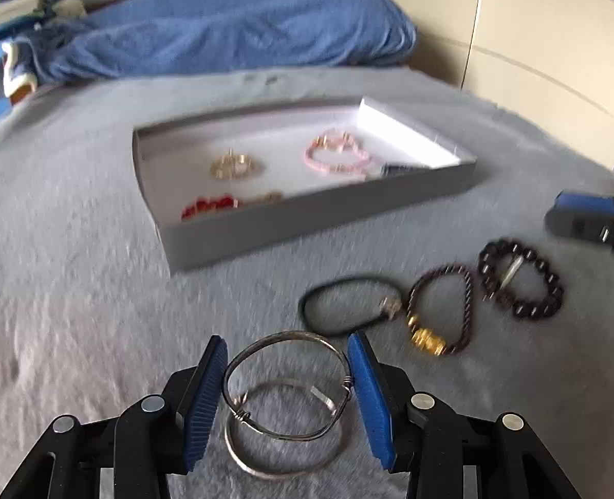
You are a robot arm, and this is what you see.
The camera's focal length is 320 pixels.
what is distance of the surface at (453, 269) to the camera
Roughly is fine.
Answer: approx. 0.20m
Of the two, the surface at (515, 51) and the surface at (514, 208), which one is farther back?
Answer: the surface at (515, 51)
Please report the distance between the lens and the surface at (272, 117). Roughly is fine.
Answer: approx. 0.34m
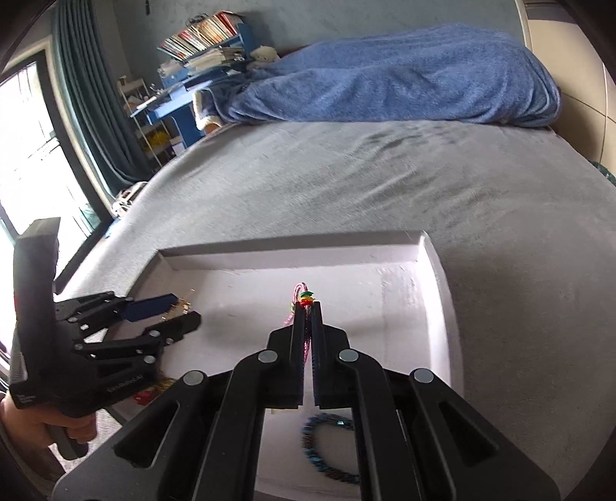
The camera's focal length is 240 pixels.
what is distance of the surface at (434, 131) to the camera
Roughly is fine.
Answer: approx. 0.44m
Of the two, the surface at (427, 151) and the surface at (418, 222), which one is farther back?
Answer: the surface at (427, 151)
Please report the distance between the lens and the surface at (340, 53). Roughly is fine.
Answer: approx. 0.70m
